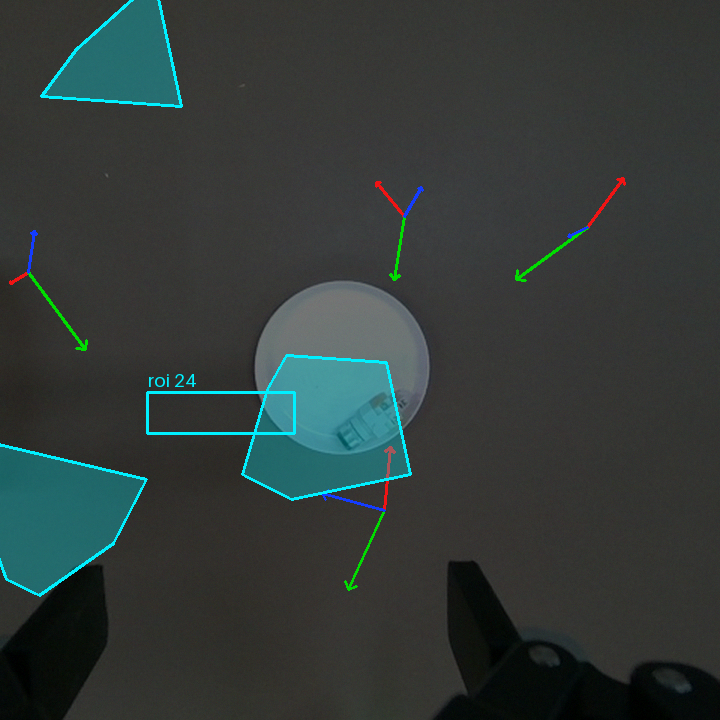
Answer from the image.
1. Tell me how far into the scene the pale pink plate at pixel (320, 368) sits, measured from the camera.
approx. 0.626 meters
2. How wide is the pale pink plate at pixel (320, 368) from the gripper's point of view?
approx. 0.185 meters
